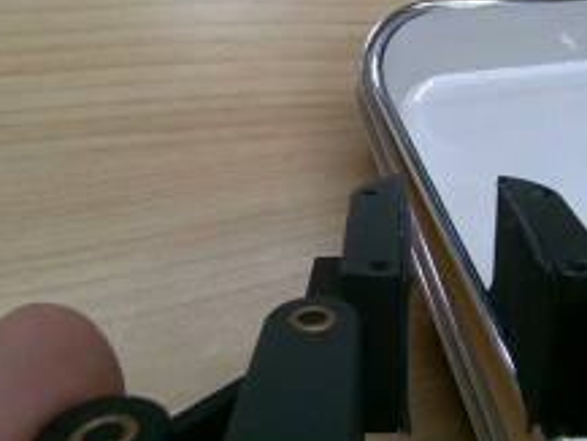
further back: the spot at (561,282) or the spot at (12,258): The spot at (12,258)
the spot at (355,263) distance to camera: 76 millimeters
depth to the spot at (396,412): 79 millimeters
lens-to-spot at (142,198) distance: 139 millimeters
